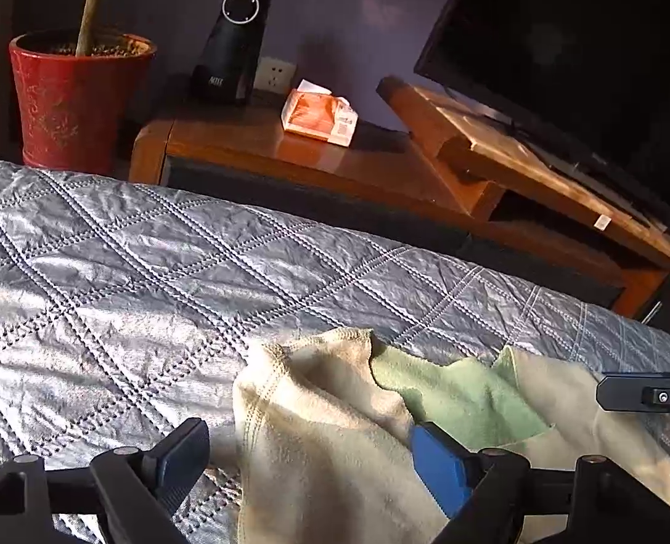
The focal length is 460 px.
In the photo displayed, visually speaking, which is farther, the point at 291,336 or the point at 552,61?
the point at 552,61

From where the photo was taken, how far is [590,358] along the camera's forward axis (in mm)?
329

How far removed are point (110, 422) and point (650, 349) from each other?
0.503 m

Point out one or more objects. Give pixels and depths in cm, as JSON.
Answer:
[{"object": "wooden TV cabinet", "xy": [315, 151], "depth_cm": 77.9}, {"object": "cream garment", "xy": [333, 460], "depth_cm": 15.4}, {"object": "tissue pack", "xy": [318, 111], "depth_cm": 80.1}, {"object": "black speaker", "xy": [231, 45], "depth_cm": 74.4}, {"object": "grey quilted bedspread", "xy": [68, 300], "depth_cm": 18.2}, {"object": "red plant pot", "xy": [74, 97], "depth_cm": 56.0}]

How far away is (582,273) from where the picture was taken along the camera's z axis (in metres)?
0.961

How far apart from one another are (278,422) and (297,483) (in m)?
0.027

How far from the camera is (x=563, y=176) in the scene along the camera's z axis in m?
0.874

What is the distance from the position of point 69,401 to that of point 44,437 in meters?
0.019

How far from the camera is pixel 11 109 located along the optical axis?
0.651m

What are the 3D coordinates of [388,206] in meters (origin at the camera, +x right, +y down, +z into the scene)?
(0.089, -0.110, 0.769)

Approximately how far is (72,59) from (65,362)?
0.554 m

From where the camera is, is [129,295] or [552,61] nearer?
[129,295]

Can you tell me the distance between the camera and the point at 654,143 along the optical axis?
0.959 metres

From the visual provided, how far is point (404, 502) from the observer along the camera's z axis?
14.6cm

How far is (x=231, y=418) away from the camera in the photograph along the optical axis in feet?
0.558

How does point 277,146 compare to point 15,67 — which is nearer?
point 15,67

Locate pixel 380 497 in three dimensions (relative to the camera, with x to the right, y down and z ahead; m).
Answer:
(0.017, 0.077, 0.145)

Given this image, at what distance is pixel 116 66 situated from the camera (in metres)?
0.567
